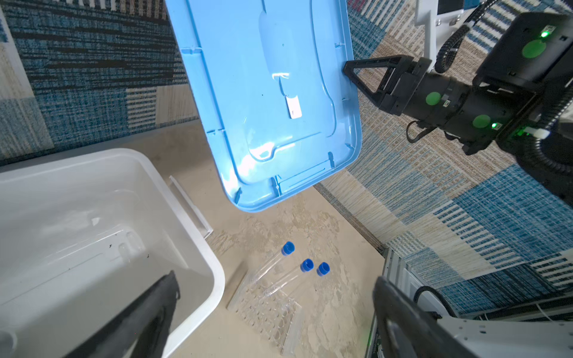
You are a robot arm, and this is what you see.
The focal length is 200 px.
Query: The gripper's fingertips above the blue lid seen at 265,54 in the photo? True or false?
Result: False
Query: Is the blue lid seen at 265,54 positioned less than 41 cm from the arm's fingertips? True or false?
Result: True
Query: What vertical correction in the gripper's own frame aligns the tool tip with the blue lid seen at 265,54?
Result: 9.9 cm up
